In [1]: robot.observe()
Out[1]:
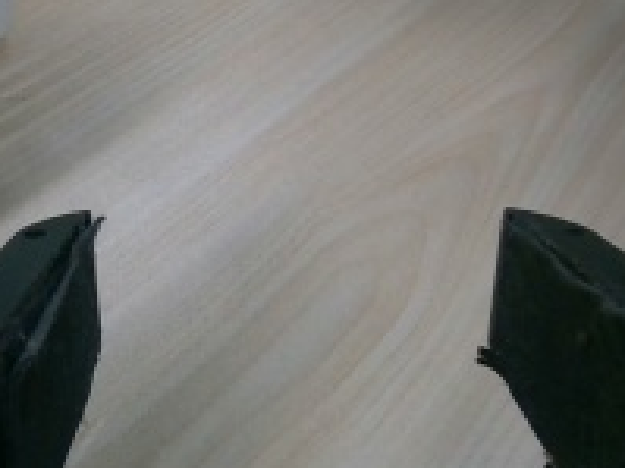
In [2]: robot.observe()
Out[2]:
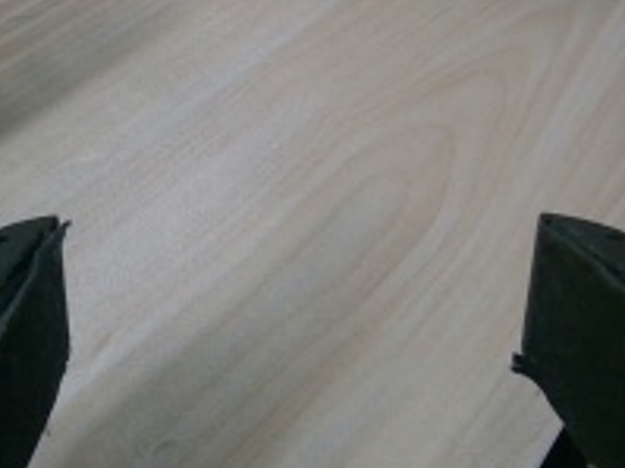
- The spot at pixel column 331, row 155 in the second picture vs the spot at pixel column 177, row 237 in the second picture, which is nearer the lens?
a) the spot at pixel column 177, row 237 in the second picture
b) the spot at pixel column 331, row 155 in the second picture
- a
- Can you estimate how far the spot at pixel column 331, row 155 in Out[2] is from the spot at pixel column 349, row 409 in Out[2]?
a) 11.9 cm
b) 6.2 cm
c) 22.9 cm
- b
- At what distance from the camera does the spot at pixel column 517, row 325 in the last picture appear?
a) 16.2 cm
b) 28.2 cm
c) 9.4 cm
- a
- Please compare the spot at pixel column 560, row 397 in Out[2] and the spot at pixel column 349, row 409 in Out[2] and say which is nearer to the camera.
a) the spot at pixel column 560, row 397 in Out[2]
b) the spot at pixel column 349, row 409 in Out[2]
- a
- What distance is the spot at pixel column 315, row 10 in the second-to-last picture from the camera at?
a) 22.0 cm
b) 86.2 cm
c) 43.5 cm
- a
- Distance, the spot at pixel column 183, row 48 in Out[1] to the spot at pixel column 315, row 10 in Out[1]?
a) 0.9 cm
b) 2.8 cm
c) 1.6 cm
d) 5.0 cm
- d
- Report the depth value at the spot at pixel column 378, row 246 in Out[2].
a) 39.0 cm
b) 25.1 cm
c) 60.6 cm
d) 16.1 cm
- d
